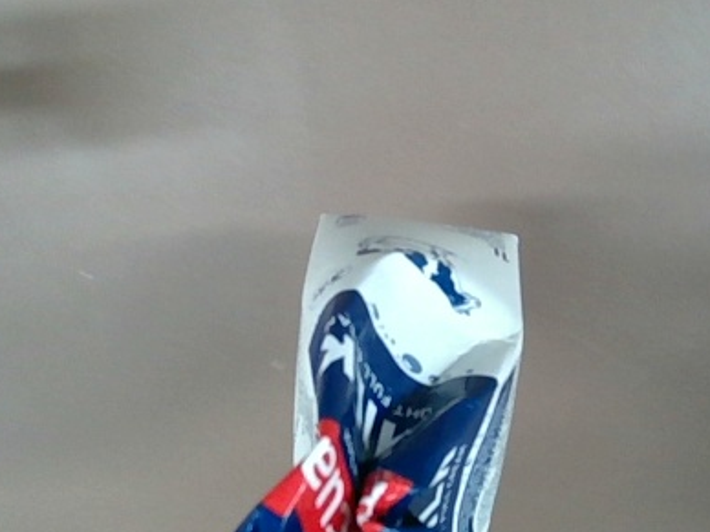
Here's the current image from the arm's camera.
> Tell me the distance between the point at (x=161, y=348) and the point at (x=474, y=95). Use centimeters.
24.7 centimeters
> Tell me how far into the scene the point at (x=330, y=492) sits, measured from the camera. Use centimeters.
12.8 centimeters
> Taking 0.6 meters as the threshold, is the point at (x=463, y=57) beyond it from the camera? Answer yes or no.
No
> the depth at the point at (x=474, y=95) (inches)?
16.2 inches
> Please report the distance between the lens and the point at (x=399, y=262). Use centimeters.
16.2 centimeters
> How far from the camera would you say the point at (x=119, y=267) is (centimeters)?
44.9 centimeters
